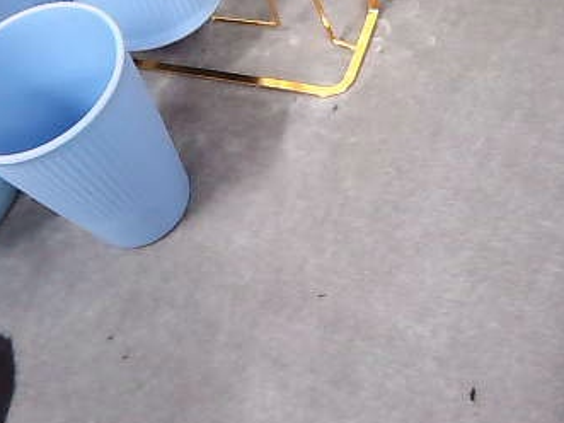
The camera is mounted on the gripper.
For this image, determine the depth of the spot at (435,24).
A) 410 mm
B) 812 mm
A
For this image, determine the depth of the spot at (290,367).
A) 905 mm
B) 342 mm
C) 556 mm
B
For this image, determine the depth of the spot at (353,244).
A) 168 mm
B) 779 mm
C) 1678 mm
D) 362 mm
D
